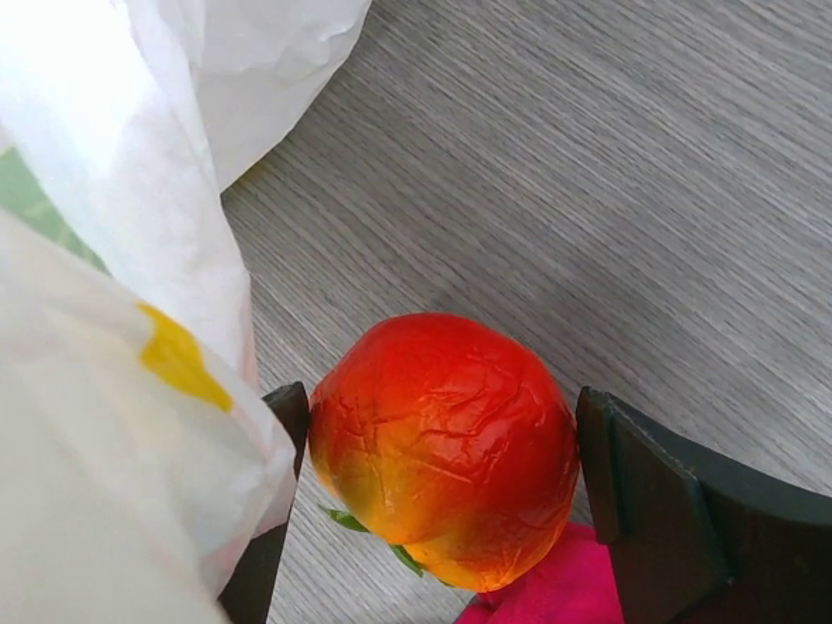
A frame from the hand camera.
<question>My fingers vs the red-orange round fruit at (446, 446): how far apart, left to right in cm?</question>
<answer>The TCP must translate sideways to align with the red-orange round fruit at (446, 446), by 0.1 cm to the right.</answer>
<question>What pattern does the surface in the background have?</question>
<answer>It has fine, streaky lines running diagonally, like wood grain.</answer>
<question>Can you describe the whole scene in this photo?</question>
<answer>A dark two-fingered gripper holds a round, shiny item coloured red and orange above a grey surface with a streaky grain. A crumpled white bag with green and yellow markings fills the left side. A bright pink item is partly visible at the bottom.</answer>
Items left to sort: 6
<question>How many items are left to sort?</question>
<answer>There are 6 items left to sort.</answer>
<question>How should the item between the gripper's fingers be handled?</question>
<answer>Grip it gently but steadily from both sides, because its wrinkled skin looks as if it could be dented or torn.</answer>
